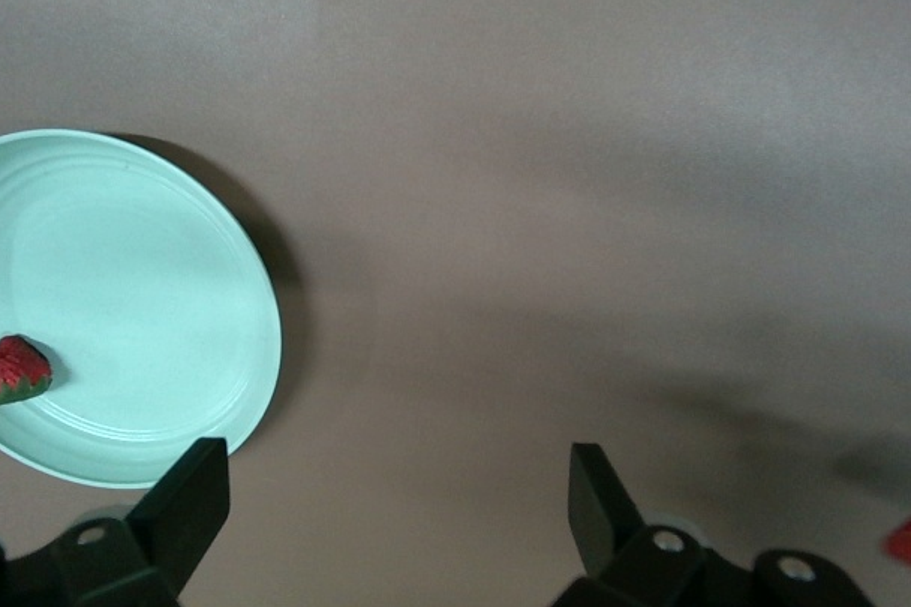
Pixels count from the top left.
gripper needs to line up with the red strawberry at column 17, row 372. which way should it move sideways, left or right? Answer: left
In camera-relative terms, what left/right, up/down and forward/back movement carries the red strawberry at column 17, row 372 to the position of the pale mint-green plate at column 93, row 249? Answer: right 43 millimetres, up 66 millimetres and back 3 millimetres
